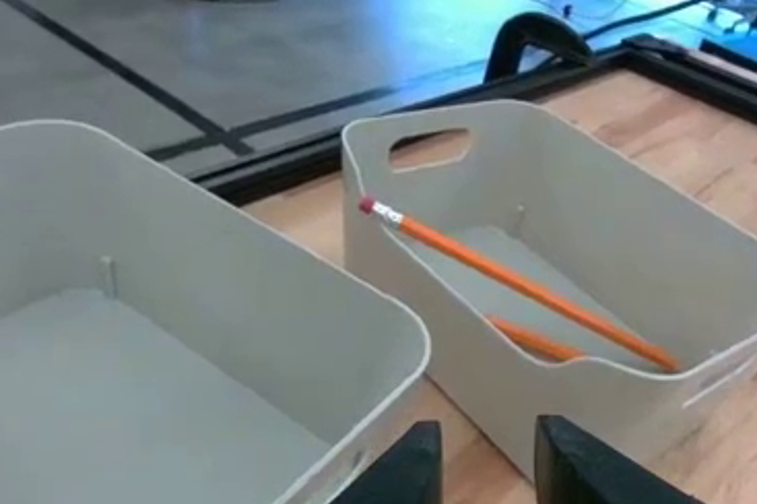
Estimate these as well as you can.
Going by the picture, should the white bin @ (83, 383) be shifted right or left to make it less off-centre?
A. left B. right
B
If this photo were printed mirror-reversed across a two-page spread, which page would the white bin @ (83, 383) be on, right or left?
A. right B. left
A
